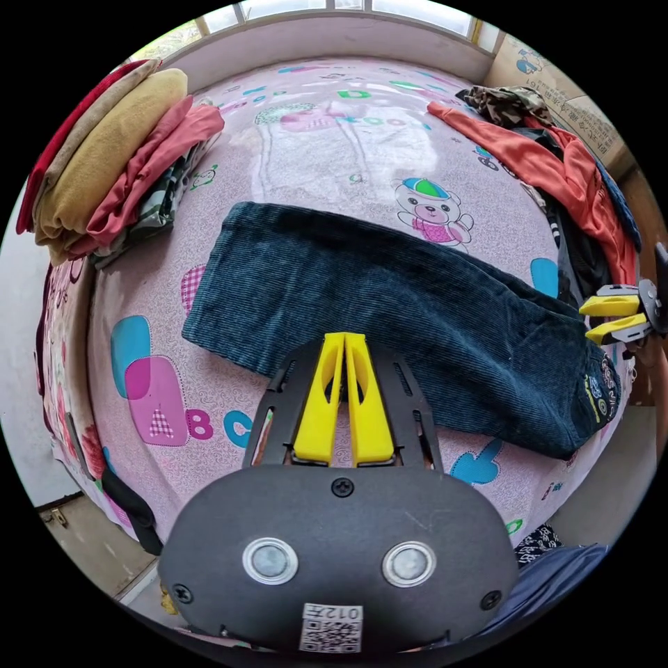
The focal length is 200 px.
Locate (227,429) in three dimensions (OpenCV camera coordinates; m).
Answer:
(-0.153, 0.126, 0.233)

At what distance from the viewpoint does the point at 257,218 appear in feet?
0.72

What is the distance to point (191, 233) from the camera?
0.872ft

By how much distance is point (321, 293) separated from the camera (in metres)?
0.22

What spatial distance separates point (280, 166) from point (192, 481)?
58.3cm

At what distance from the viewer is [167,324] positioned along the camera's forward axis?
0.25 meters

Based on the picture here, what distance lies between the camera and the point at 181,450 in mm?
233

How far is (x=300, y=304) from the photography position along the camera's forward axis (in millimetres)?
221

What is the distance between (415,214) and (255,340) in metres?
0.29

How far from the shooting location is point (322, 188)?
0.26 meters

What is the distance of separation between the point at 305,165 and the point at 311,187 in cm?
6.7

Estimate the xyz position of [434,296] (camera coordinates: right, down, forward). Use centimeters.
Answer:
(12.0, -5.3, 21.9)

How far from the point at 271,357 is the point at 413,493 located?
7.83 inches

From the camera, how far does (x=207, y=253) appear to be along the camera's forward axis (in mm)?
261

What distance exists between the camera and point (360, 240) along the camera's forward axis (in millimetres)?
223

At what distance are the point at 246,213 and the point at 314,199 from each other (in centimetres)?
10.9

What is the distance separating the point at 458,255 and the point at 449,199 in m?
0.14

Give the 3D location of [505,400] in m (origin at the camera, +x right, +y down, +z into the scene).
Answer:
(0.197, 0.071, 0.169)
